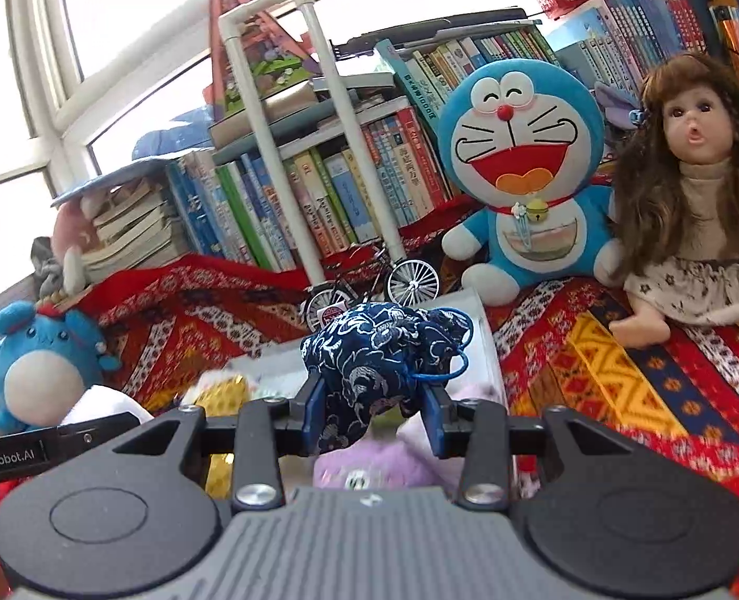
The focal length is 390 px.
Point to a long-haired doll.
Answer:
(702, 191)

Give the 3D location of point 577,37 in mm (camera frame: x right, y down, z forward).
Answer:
(299, -374, 406)

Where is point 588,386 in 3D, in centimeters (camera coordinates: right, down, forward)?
(16.0, 6.5, 25.0)

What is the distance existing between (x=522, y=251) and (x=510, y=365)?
131mm

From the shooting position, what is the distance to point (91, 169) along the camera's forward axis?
710 mm

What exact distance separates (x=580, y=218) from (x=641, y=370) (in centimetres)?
17.1

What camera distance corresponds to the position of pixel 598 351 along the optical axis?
27.2 centimetres

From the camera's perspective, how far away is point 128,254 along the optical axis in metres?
0.493

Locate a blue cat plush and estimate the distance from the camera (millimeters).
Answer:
(524, 175), 329 millimeters

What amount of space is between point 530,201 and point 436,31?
0.303 m

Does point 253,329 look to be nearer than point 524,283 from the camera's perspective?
No

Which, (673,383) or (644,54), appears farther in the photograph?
(644,54)

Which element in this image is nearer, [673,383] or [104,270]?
[673,383]

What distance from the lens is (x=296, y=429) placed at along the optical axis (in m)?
0.094

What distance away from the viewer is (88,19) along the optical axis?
579 millimetres

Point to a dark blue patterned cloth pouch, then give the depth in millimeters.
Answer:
[377, 353], 130 millimeters

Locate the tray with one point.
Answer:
(477, 322)

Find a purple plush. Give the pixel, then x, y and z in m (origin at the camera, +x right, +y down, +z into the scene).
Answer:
(372, 466), at (0.002, 0.102, 0.225)

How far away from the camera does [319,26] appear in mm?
403

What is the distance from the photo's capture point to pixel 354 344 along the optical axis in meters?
0.135

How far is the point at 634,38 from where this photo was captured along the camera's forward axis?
36.4cm
